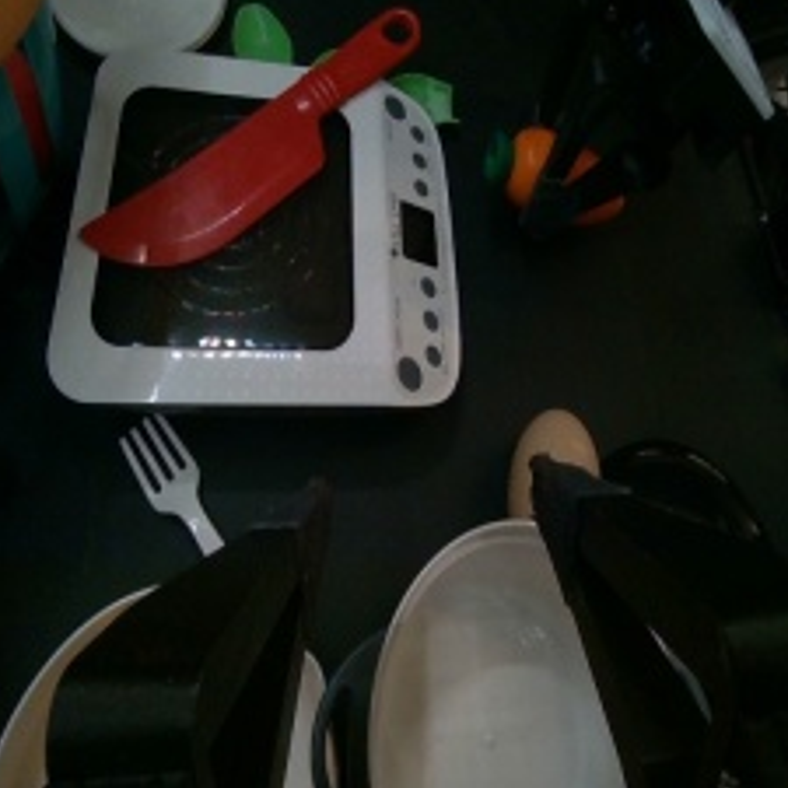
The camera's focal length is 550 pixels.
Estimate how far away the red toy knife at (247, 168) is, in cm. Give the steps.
Actual size ≈ 17.6 cm
Edges: (120, 260), (408, 54)
Size in the image = √((408 - 120)² + (260 - 54)²) = 354 px
Distance from the camera = focal length × actual size / size in the image = 550 × 17.6 / 354 = 27.3 cm
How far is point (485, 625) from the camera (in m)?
0.246
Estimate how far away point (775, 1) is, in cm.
91.5
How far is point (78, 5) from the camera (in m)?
0.314
